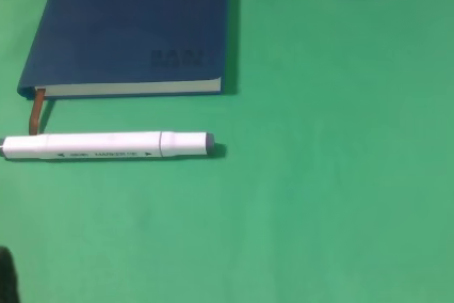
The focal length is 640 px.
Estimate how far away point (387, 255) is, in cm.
39.2
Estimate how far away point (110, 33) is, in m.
0.53
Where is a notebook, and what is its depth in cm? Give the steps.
Pixel: (131, 26)
Edge pixels: (43, 10), (227, 4)
Apparent span = √((227 − 43)² + (10 − 4)²) = 184 px
Physical span ≈ 15.8 cm
Depth = focal length × physical span / apparent span = 640 × 15.8 / 184 = 55.0 cm
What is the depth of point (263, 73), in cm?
50.6
